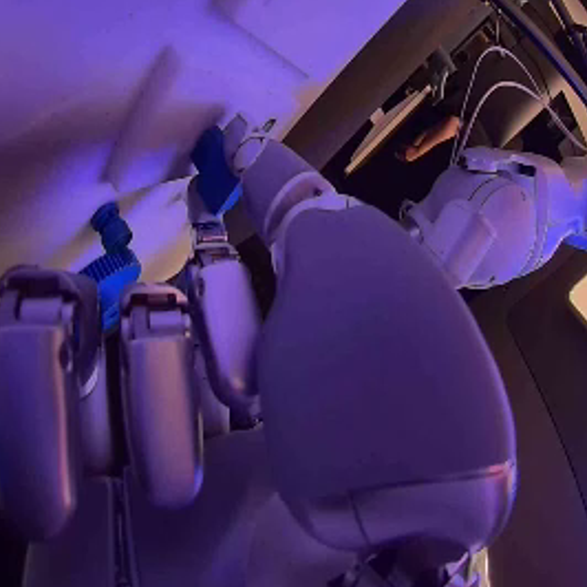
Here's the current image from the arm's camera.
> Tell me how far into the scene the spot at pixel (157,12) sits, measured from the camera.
2.3 in
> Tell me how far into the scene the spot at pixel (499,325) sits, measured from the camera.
85.1 in
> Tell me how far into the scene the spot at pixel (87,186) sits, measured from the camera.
3.5 in
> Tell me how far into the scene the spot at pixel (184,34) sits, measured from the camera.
2.8 in
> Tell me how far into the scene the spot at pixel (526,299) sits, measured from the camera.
82.7 in
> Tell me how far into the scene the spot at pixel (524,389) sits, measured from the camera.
65.9 in
